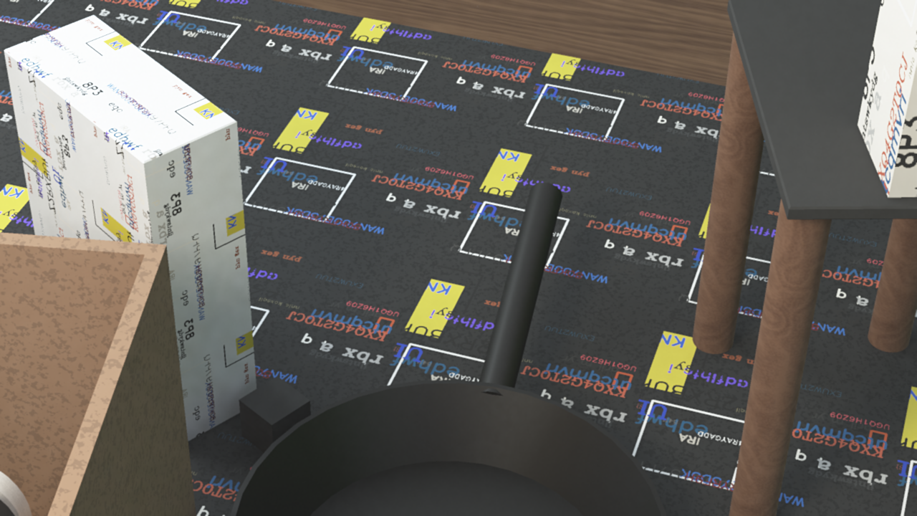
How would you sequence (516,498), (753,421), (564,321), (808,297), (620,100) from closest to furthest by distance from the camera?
(808,297) < (753,421) < (516,498) < (564,321) < (620,100)

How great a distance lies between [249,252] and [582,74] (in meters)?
0.33

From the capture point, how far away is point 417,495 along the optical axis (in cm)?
104.1

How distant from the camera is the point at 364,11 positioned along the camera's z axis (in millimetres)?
3073

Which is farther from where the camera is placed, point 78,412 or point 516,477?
point 516,477

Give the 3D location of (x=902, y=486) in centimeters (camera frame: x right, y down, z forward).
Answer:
(26.4, 13.6, 105.9)

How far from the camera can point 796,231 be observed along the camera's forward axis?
88.7 cm

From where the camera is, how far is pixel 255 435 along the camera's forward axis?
1069mm

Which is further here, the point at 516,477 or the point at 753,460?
the point at 516,477

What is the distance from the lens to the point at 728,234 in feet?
3.56

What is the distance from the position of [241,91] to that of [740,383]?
0.47 meters

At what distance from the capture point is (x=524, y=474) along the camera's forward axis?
3.460 feet

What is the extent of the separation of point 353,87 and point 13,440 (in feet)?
1.66

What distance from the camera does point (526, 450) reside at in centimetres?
105.3

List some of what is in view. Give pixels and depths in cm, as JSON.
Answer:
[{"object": "box", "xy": [143, 185], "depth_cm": 95.2}]

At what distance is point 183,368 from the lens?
1041mm

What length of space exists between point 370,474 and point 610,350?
190 millimetres

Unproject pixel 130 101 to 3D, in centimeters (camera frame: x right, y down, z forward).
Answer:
(-18.1, -8.6, 98.3)
